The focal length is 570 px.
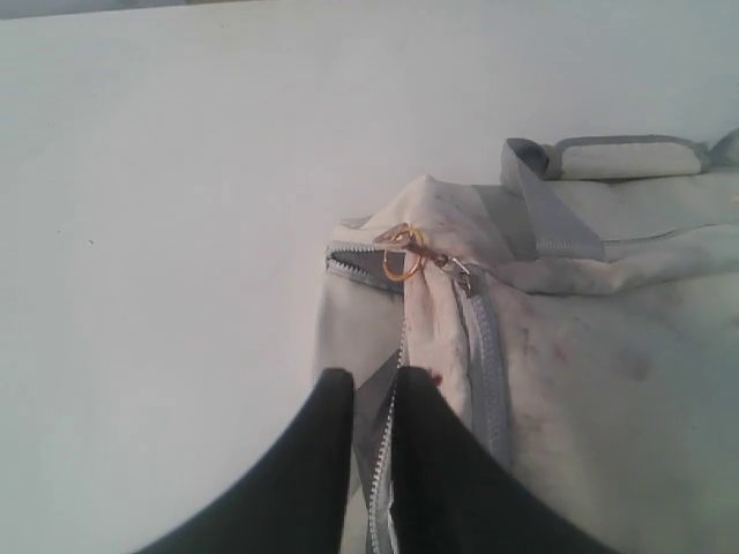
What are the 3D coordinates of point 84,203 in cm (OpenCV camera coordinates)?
(-23.8, -4.0, 48.2)

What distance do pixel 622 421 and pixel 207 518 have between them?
0.280 metres

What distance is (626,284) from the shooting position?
12.70 inches

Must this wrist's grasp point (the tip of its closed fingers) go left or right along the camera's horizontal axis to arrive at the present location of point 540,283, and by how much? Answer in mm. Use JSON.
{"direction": "right", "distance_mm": 92}

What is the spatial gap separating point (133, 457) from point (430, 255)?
270 millimetres

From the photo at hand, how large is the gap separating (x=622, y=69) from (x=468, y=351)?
381 mm

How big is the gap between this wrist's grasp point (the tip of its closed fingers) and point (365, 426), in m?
0.239

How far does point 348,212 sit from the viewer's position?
47.8 cm

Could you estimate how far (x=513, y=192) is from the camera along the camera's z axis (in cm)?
41.5

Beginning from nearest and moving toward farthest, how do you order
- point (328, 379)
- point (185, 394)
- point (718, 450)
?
point (328, 379)
point (718, 450)
point (185, 394)

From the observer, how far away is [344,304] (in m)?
0.424

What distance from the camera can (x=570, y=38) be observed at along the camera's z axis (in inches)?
21.48

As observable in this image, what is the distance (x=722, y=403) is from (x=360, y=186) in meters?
0.299

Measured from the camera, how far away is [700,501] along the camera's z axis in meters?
0.295

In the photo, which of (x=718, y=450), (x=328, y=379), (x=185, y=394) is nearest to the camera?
(x=328, y=379)

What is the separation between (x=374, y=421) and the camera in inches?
13.38

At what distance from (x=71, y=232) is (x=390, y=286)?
270 millimetres

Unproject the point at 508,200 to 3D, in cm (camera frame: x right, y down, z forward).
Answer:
(10.1, -3.7, 40.9)

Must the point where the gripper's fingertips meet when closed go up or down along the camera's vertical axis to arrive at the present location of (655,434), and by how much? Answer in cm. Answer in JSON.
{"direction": "down", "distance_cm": 6.3}

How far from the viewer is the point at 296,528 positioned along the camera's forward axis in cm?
6.4

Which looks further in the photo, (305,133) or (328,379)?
(305,133)

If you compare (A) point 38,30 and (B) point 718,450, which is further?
(A) point 38,30

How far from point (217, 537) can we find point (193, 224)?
0.437 metres

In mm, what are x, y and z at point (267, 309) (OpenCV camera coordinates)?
(-79, 46, 448)

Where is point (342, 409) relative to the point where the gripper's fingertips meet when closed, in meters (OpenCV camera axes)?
(-0.006, -0.005, -0.024)

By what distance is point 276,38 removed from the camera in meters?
0.544

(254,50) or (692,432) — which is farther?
(254,50)
